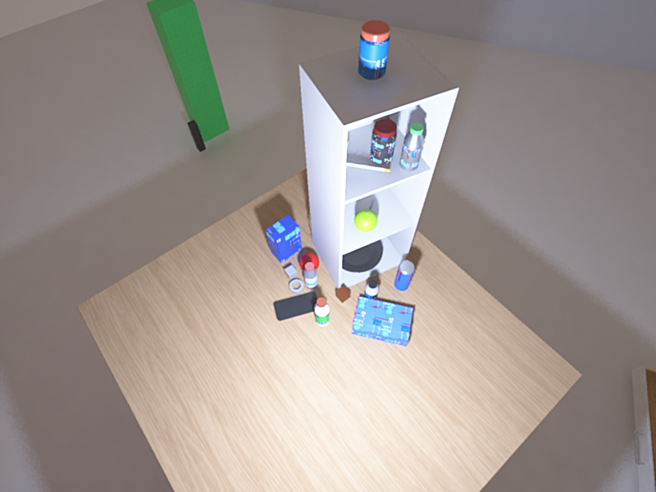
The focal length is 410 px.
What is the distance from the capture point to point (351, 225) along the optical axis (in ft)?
4.24

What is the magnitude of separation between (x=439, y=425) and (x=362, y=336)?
351mm

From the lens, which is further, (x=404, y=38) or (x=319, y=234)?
(x=319, y=234)

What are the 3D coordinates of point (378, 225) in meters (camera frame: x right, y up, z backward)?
(0.159, 0.064, -1.289)

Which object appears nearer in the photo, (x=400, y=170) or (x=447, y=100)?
(x=447, y=100)

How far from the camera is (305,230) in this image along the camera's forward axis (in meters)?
1.59

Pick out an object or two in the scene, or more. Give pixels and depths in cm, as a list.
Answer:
- box (284, 239): 140.8 cm
- jar (383, 141): 101.8 cm
- bottle (412, 148): 101.0 cm
- can (403, 275): 135.2 cm

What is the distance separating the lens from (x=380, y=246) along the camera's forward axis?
1.52m

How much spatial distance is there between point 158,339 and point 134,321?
4.55 inches

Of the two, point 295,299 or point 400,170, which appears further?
point 295,299

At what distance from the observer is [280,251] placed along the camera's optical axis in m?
1.45

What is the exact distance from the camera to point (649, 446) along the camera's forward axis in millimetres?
1927

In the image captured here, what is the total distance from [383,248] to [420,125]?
626 millimetres

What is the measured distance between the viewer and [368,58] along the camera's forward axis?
2.769 feet

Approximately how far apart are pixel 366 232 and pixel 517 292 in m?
1.61

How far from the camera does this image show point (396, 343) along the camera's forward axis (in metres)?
1.34

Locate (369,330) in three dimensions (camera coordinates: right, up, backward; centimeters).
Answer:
(13.4, -27.4, -131.8)

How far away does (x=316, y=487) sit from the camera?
1131mm
